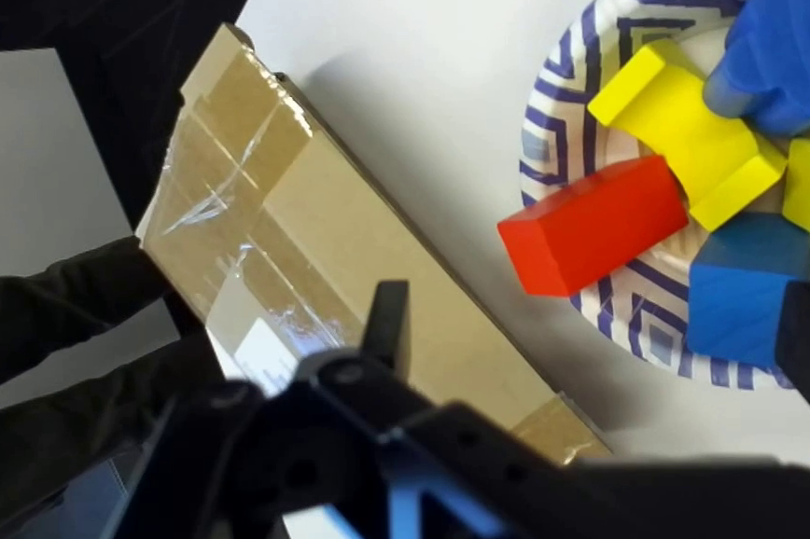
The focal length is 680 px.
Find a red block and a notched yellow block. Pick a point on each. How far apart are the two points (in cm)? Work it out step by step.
Red block: at (598, 228), depth ≈ 23.0 cm
Notched yellow block: at (690, 133), depth ≈ 22.6 cm
Gap across the image ≈ 4.3 cm
Depth gap = 23.0 - 22.6 = 0.4 cm
Straight-line distance = √(gap across the image² + depth gap²) = √(4.3² + 0.4²) = 4.3 cm
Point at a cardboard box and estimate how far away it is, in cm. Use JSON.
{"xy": [384, 235], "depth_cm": 27.1}
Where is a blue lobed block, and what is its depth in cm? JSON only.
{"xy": [793, 55], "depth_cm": 18.9}
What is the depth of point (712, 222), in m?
0.226
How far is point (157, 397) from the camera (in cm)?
116.5
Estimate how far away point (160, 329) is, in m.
1.570
